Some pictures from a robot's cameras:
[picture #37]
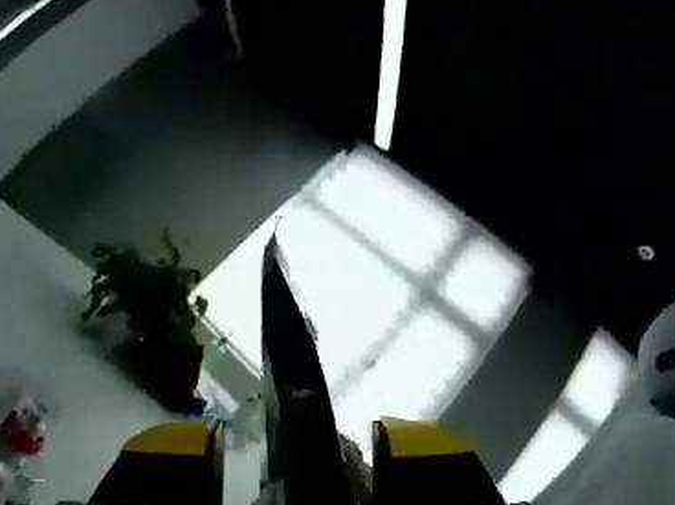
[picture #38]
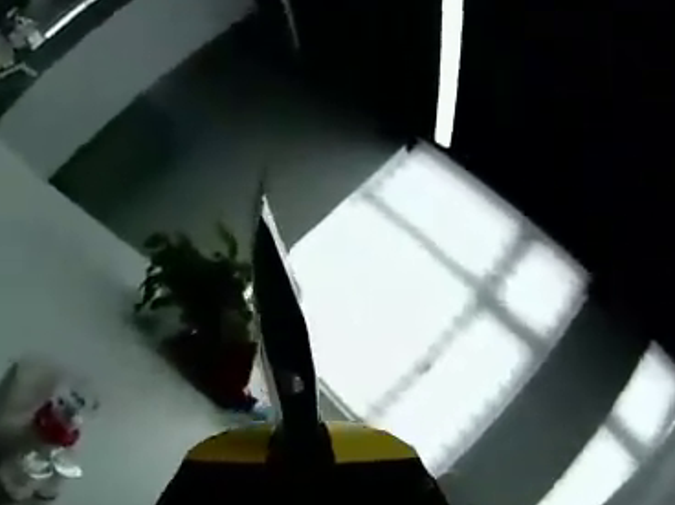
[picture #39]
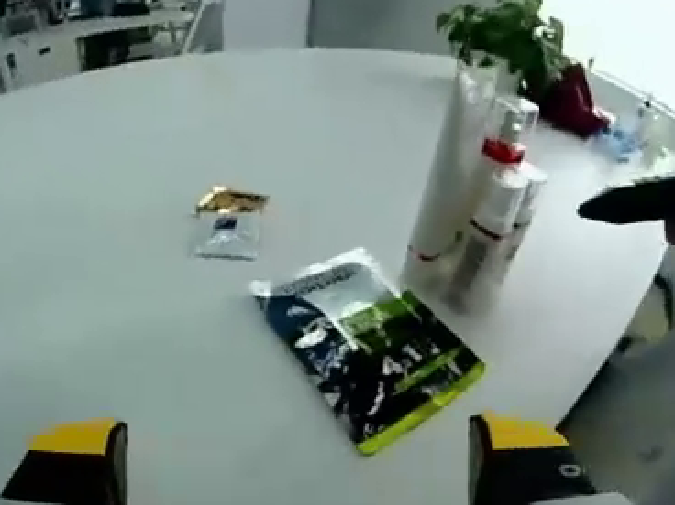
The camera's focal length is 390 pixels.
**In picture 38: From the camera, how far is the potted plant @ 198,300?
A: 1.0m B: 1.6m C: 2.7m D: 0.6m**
A

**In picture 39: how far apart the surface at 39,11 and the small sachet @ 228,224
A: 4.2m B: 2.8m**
A

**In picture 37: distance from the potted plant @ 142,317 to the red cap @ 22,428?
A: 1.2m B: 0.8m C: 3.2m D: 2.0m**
B

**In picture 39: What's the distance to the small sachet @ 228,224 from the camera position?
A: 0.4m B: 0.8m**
A

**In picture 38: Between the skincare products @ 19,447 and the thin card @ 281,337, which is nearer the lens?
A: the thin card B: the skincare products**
A

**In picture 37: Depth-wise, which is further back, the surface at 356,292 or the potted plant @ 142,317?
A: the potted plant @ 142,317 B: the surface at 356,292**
B

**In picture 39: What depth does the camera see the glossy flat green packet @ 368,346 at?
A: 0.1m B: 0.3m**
B

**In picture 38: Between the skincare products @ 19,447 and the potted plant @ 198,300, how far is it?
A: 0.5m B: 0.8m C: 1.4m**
B

